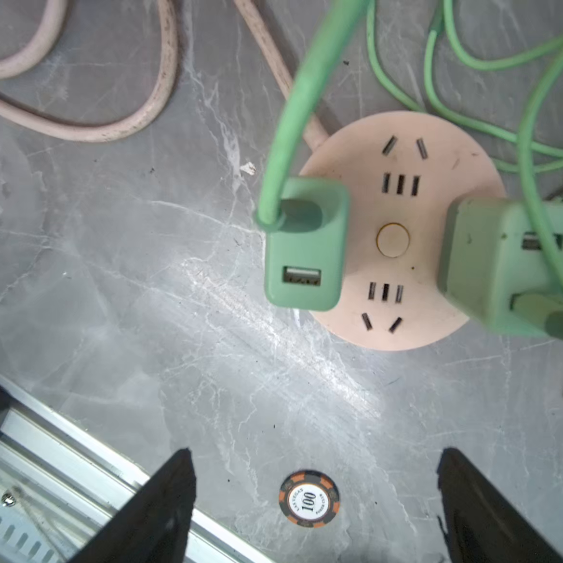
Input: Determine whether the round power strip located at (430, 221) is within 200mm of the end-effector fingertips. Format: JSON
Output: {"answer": true}
